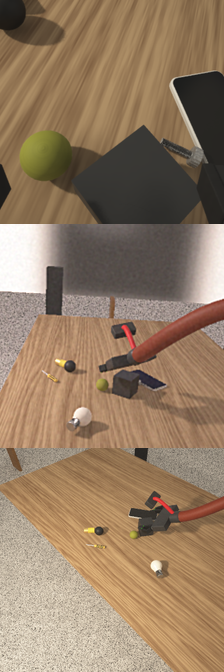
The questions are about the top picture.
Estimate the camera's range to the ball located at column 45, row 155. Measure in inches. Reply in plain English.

From where the picture was taken, the ball located at column 45, row 155 is about 6.4 in away.

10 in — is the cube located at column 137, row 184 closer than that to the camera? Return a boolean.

true

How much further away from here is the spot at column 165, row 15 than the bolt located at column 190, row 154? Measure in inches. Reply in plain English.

In this image, the spot at column 165, row 15 is behind the bolt located at column 190, row 154 by roughly 3.8 in.

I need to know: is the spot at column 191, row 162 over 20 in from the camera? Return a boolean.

false

